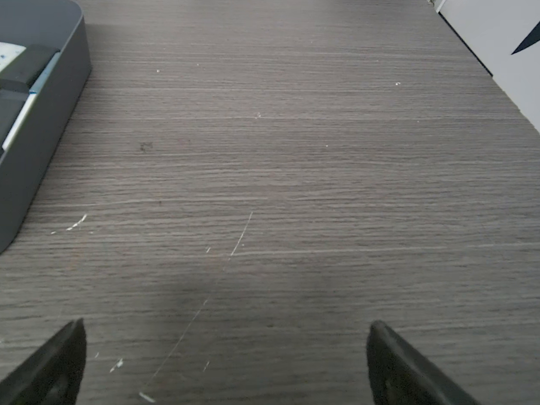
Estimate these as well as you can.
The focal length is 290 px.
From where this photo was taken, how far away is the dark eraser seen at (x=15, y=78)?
0.21m.
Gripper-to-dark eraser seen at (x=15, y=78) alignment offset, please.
Left 0.16m, up 0.05m.
